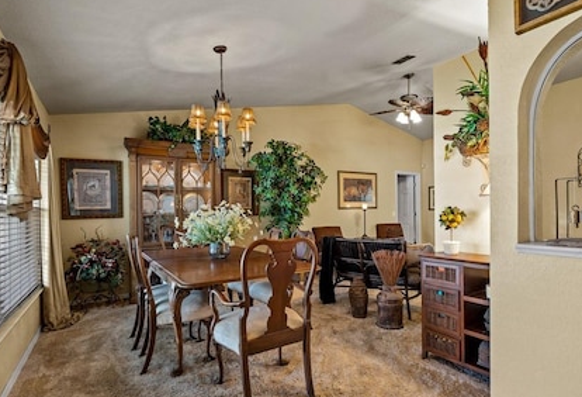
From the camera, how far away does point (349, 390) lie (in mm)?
2409

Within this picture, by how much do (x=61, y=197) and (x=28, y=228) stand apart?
1.14 metres

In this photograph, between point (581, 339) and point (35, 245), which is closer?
point (581, 339)

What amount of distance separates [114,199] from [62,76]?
1.81 m

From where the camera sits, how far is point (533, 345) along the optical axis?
1.51 m

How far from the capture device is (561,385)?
55.6 inches

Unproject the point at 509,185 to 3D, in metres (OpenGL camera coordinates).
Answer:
(0.96, 0.06, -1.61)

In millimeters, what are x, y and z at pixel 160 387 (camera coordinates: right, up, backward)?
(-854, -1265, -2573)

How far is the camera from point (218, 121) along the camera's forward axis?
10.9 ft

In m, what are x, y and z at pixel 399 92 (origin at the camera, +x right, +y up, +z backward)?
(1.60, 1.52, -5.56)

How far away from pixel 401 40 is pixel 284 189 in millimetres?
2705

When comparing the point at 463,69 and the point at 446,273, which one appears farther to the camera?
the point at 463,69

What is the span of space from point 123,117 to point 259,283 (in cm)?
325

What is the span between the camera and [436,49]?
383 cm

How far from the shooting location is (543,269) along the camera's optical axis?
1.49 meters

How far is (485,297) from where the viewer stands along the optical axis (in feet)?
8.11

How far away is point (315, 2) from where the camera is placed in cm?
277

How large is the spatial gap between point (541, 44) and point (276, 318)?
6.23 ft

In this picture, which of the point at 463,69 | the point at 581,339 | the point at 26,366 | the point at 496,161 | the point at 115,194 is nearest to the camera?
the point at 581,339

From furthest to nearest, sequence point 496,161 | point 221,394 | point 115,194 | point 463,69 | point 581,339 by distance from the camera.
point 115,194 > point 463,69 > point 221,394 > point 496,161 > point 581,339

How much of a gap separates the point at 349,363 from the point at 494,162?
1.87m

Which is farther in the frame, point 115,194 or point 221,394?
point 115,194

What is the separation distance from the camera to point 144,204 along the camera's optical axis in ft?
16.5
